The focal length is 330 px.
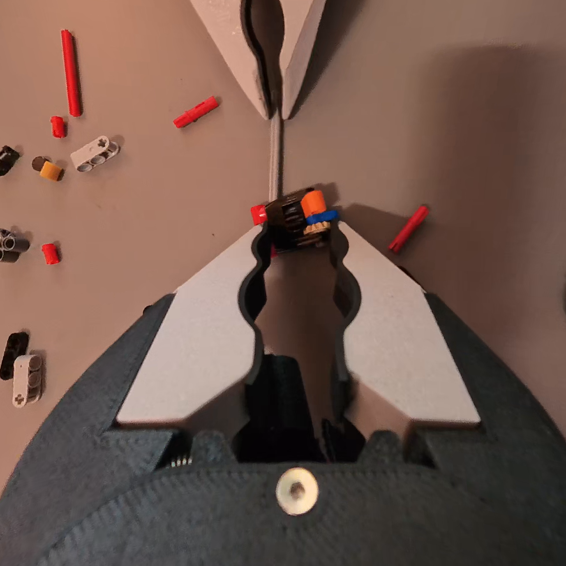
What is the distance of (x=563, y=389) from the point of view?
0.13m

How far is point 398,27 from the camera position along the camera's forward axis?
0.15 meters

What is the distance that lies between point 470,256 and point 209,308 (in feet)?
0.38

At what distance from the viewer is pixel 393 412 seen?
0.07 m

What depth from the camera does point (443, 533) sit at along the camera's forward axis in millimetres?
46

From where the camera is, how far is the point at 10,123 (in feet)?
0.60

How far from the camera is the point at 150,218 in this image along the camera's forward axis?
0.549 feet

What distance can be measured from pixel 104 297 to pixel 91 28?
14.5 centimetres

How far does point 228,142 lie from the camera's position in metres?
0.16

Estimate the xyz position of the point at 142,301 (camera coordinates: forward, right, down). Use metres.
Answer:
(0.167, -0.068, 0.008)

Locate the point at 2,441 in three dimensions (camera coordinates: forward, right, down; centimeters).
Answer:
(17.8, -13.8, 7.7)

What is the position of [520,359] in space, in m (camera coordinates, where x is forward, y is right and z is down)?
(0.137, 0.100, 0.031)

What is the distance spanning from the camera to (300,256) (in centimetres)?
15.4

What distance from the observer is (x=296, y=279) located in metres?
0.15

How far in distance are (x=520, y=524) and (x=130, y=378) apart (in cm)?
7.3

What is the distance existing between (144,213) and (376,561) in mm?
164

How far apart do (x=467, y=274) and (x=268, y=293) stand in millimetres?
89
